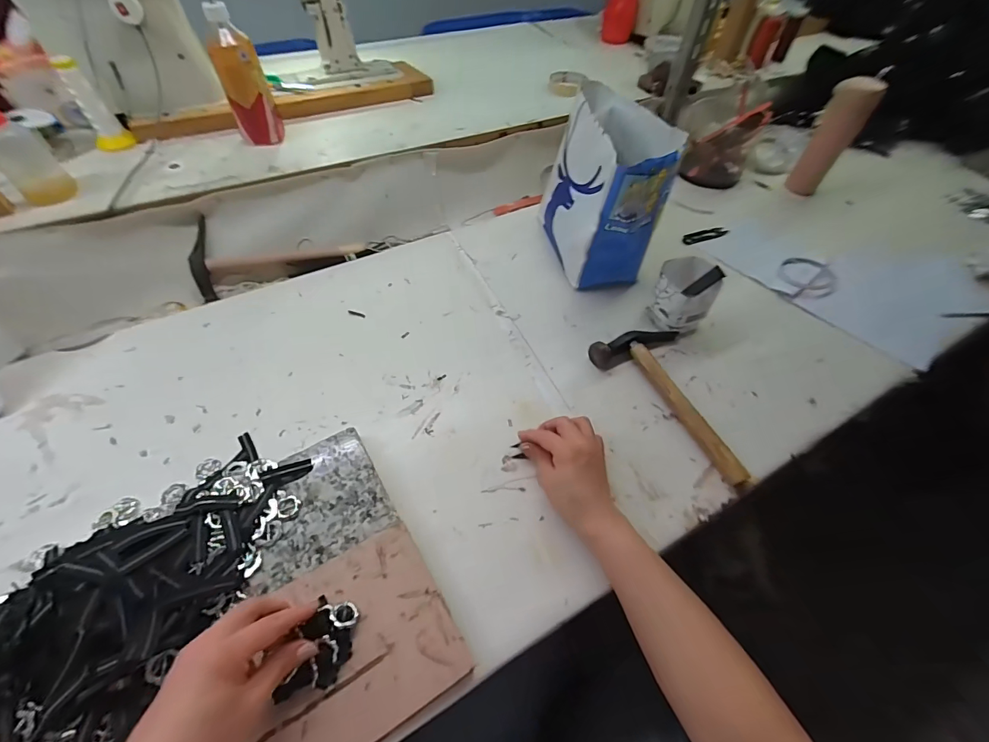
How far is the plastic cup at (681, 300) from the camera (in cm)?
60.6
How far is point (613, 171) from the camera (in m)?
0.594
